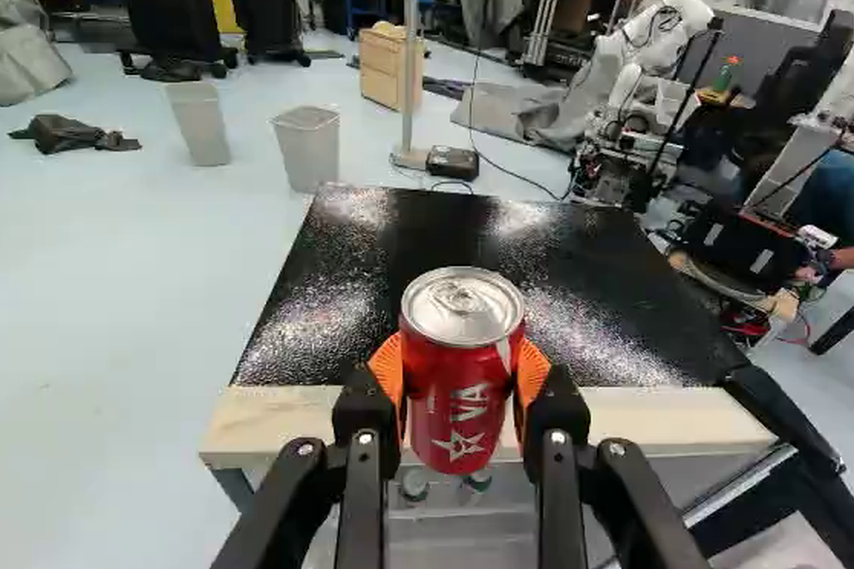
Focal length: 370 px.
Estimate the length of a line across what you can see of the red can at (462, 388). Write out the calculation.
Physical span ≈ 12.2 cm
Opposite edges: (462, 266), (462, 473)
Apparent span = 473 - 266 = 207 px
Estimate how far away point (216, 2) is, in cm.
374.0
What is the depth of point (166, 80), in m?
3.081
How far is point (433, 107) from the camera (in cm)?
358.8
